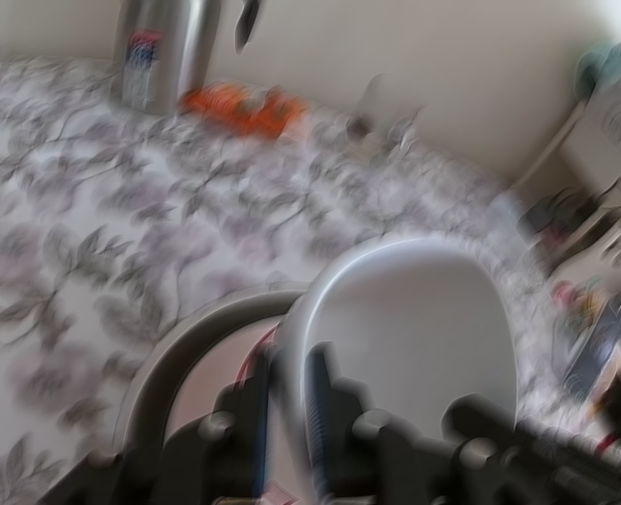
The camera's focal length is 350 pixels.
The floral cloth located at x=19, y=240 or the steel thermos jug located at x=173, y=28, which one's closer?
floral cloth
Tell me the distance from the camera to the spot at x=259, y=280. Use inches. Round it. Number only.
13
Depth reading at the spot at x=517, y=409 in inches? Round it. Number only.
5
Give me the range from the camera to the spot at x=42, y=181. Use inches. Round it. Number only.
11
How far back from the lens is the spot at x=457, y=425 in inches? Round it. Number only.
5
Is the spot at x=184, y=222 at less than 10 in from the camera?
No
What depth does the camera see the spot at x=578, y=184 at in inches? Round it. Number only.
28
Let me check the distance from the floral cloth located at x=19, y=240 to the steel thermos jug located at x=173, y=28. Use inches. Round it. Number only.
11
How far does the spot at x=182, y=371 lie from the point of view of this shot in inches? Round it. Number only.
7
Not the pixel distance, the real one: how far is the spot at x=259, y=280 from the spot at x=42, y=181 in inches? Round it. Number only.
10
